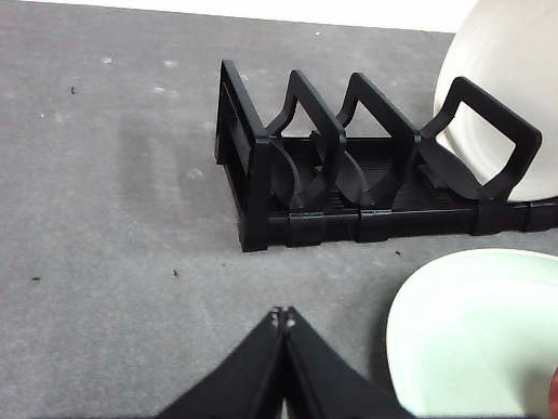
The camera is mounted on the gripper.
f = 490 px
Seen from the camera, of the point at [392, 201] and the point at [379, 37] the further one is the point at [379, 37].
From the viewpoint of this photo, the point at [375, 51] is 67.9 centimetres away.
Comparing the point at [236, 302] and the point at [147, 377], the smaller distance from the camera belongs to the point at [147, 377].
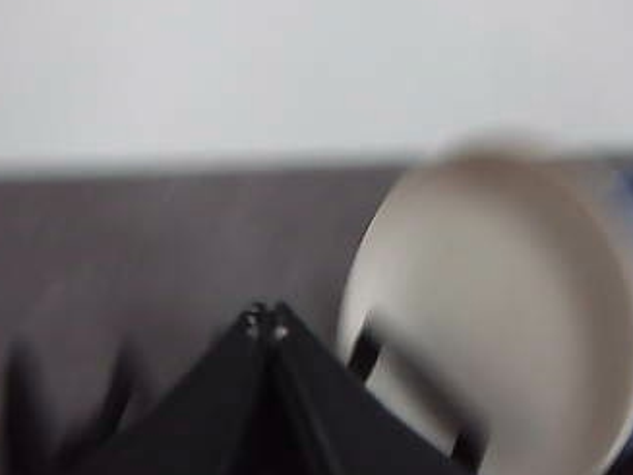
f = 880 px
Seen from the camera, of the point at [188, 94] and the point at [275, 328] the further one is the point at [188, 94].
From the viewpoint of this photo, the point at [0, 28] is 72.5 centimetres away.
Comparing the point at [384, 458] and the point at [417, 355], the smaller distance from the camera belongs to the point at [384, 458].
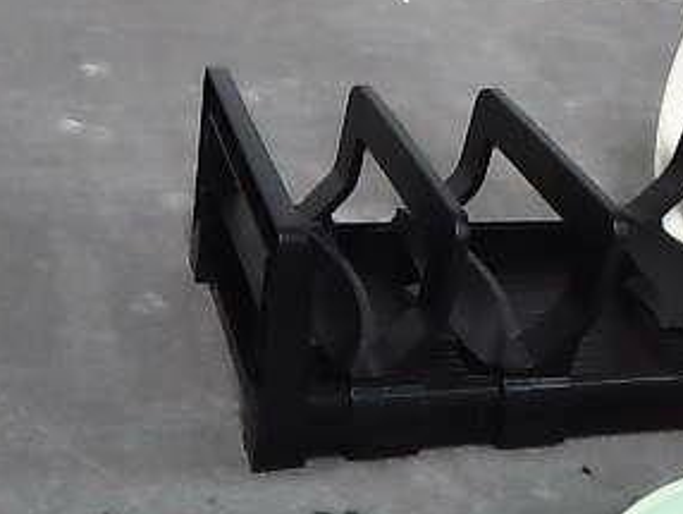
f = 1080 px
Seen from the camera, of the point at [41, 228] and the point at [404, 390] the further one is the point at [41, 228].
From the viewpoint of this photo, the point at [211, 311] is 38.3 centimetres away.
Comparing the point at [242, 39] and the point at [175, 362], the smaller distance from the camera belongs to the point at [175, 362].
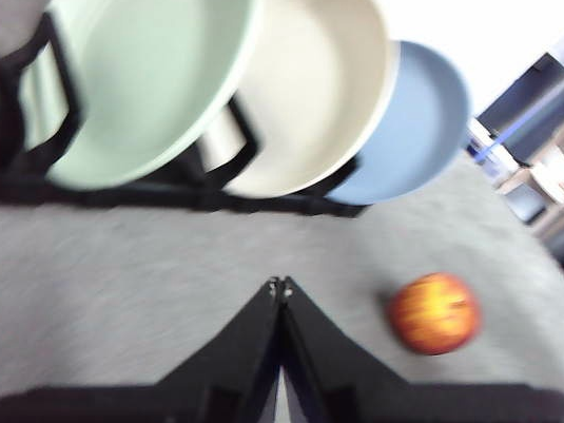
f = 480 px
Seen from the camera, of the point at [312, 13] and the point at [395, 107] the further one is the point at [395, 107].
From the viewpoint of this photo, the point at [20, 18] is 42.1 centimetres away.
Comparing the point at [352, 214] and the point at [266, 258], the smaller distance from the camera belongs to the point at [266, 258].
